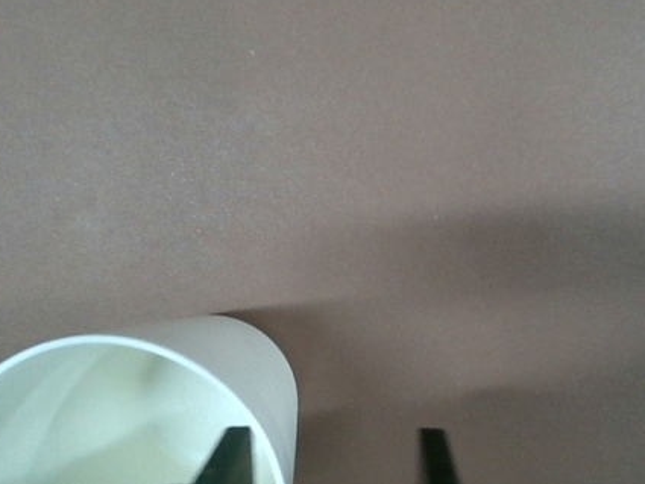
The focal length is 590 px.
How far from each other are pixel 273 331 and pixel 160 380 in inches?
1.67

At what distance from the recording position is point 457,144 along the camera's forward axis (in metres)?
0.194

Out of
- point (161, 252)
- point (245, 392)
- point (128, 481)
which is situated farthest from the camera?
point (161, 252)

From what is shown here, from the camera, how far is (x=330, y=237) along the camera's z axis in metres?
0.200

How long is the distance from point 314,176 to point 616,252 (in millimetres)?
105

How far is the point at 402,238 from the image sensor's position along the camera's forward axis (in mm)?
198

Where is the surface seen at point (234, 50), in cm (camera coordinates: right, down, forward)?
(-2.9, -6.4, 20.1)

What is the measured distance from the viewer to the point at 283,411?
0.510ft

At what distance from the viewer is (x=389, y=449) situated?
0.201m

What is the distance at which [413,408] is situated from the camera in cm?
20.0

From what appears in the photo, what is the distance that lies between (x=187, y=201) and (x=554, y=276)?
0.127 metres

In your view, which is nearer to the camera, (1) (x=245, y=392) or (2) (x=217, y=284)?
(1) (x=245, y=392)

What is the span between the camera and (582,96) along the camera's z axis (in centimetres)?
18.9

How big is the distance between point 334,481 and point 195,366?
102 mm

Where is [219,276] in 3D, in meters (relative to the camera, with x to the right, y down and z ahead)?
(-0.035, 0.012, 0.205)

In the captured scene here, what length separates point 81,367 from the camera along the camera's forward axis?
0.171 meters

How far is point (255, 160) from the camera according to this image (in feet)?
0.663

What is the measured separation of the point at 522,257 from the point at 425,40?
7.9cm

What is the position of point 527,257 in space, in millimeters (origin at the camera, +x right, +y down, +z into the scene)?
(69, 5, 193)

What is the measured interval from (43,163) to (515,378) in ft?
0.584

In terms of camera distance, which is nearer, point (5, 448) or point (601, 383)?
point (5, 448)

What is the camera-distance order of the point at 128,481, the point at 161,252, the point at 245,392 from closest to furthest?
1. the point at 245,392
2. the point at 128,481
3. the point at 161,252
